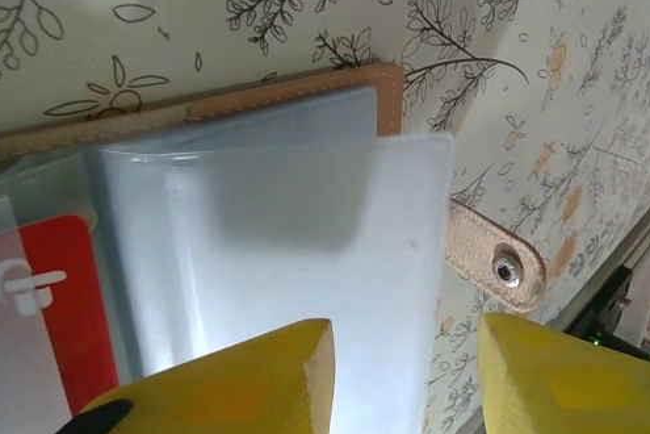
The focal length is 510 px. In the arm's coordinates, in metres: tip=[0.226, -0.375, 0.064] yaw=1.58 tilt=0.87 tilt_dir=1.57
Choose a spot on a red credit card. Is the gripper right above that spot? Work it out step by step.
Red credit card: at (58, 243)
Spot straight below the gripper: (303, 276)
Offset right in the picture ≈ -0.039 m
Offset up in the picture ≈ 0.027 m
Picture right, in the arm's axes = (cos(yaw), sin(yaw)) = (cos(1.58), sin(1.58)) = (-0.009, 1.000)
Picture up, in the arm's axes = (-sin(yaw), cos(yaw)) = (-1.000, -0.009)
Move = offset right · picture right + offset up · picture up = -0.039 · (-0.009, 1.000) + 0.027 · (-1.000, -0.009) = (-0.027, -0.039) m
Target = tip + move = (0.226, -0.375) + (-0.027, -0.039) = (0.199, -0.414) m
Distance to move = √((-0.027)² + (-0.039)²) = 0.047 m
Lined up (within 0.02 m)? 0.047 ≥ 0.02, so no
